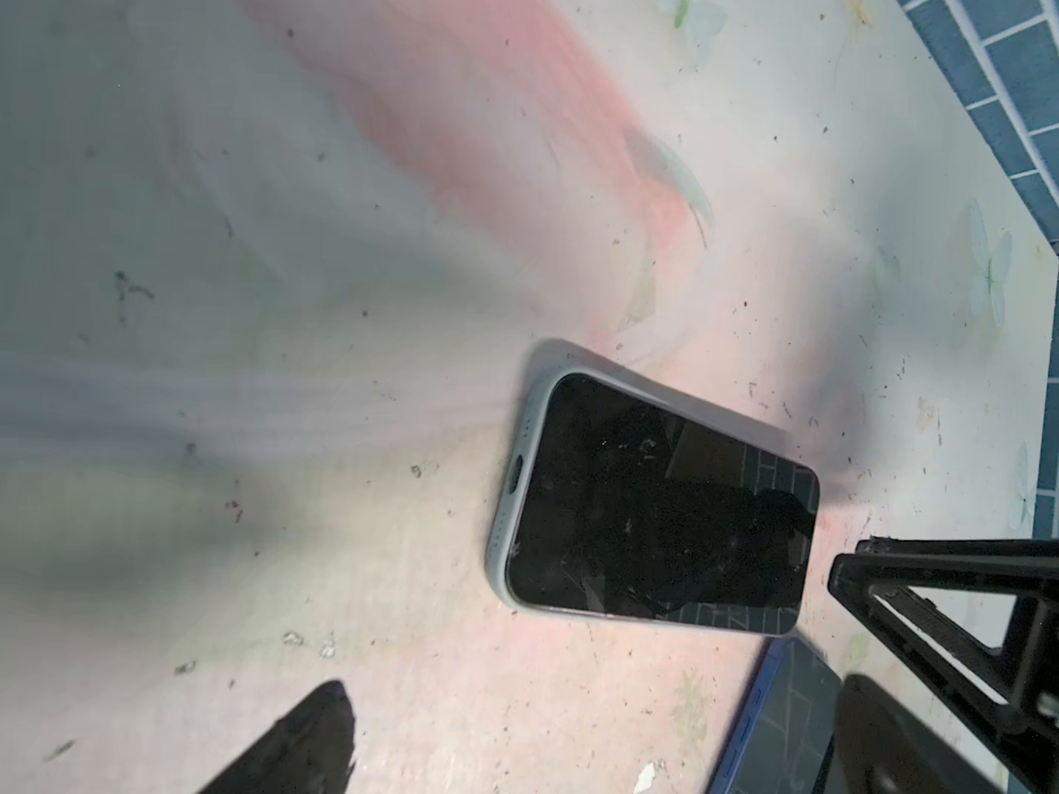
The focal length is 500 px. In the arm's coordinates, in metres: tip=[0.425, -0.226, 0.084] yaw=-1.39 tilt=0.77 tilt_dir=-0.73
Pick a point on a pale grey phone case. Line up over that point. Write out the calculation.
Pale grey phone case: pixel (506, 511)
Spot straight below the gripper: (446, 592)
Gap right in the image ≈ 0.016 m
Gap up in the image ≈ 0.021 m
Image right, in the arm's axes = (cos(yaw), sin(yaw)) = (cos(-1.39), sin(-1.39)) = (0.180, -0.984)
Image up, in the arm's axes = (-sin(yaw), cos(yaw)) = (0.984, 0.180)
Move = gap right × image right + gap up × image up = 0.016 × (0.180, -0.984) + 0.021 × (0.984, 0.180) = (0.024, -0.012) m
New position = tip + move = (0.425, -0.226) + (0.024, -0.012) = (0.449, -0.238) m
Length of the move = √(0.024² + (-0.012)²) = 0.027 m
Lined up to begin with (within 0.02 m)? 0.027 ≥ 0.02, so no
